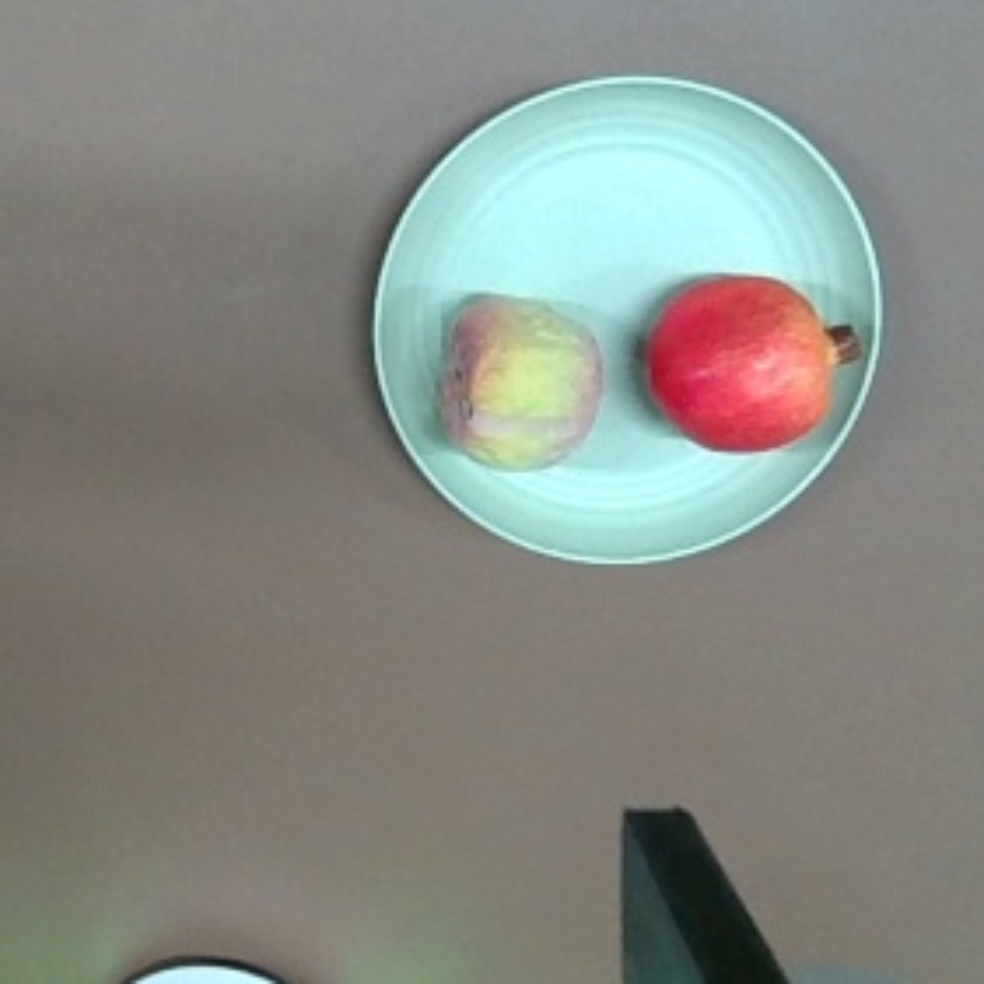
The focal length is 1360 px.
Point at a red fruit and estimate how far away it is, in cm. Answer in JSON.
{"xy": [744, 358], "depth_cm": 54.8}
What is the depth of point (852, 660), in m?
0.658
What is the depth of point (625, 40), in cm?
59.5
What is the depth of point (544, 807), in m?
0.691
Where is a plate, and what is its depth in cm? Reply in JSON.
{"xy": [611, 190], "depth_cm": 60.8}
